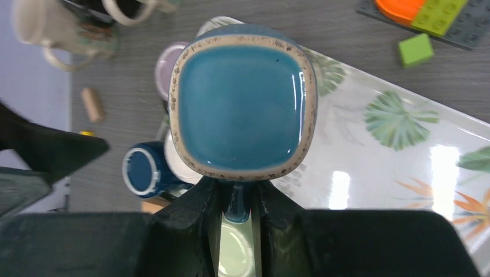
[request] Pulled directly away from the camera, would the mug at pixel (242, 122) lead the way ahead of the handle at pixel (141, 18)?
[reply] no
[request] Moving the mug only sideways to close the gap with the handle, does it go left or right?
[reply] left
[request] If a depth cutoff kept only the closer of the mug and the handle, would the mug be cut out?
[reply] no
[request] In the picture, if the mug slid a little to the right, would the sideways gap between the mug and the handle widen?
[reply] yes
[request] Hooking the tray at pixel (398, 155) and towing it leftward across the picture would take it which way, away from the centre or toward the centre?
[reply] toward the centre
